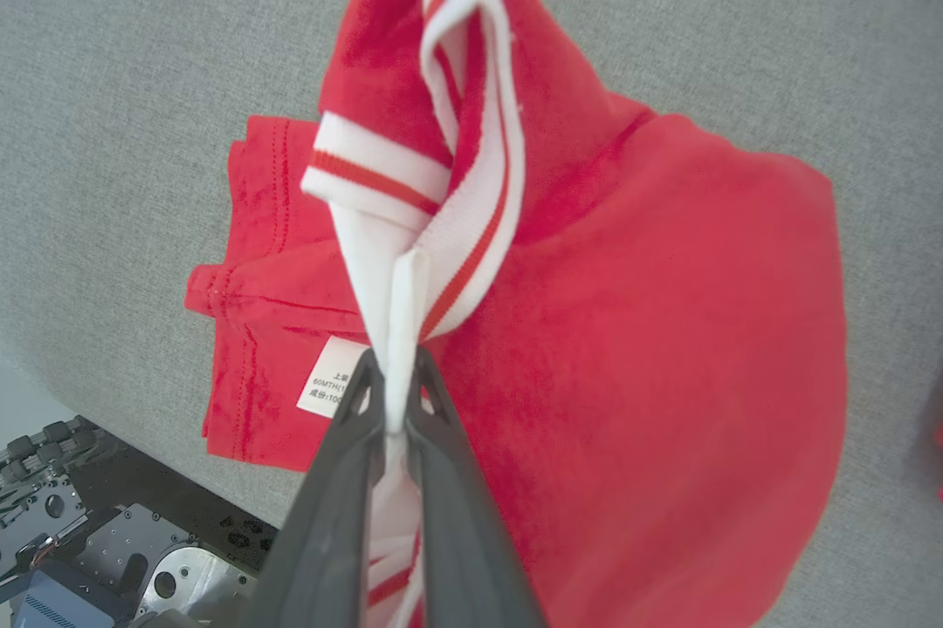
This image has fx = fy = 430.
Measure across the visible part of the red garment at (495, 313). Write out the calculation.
Real span ≈ 26.8 cm
Endpoints: (201, 313), (843, 313)
Apparent span = 843 - 201 = 642 px
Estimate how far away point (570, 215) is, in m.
0.170
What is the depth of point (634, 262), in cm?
16.7
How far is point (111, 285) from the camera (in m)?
0.211
